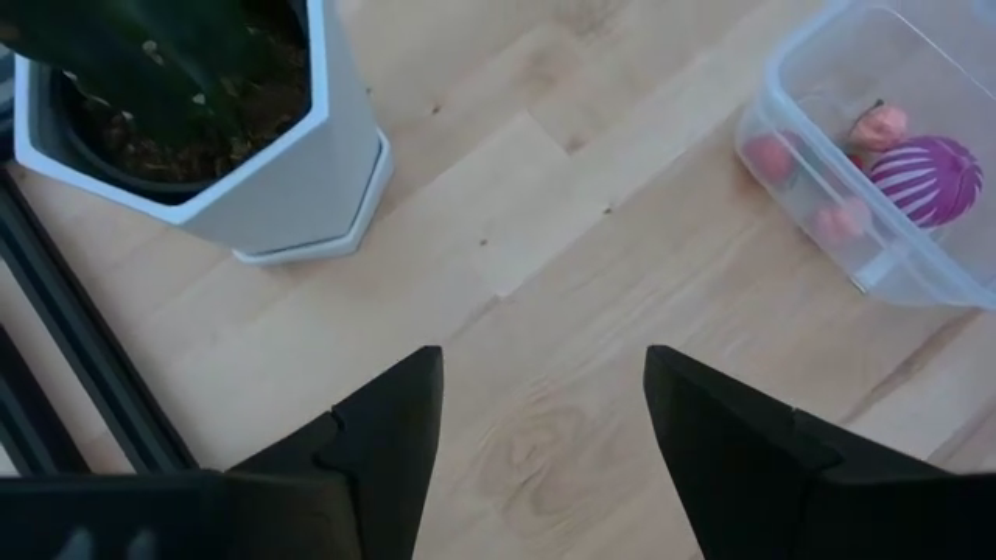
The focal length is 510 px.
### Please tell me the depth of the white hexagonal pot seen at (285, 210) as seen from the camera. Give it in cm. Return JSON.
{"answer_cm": 24.9}

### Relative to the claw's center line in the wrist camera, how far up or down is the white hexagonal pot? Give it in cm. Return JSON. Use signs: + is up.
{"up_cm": 0.5}

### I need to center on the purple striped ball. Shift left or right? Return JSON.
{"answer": "right"}

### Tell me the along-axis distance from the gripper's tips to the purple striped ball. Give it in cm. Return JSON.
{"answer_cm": 19.6}

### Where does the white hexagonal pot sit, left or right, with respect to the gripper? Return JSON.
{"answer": "left"}

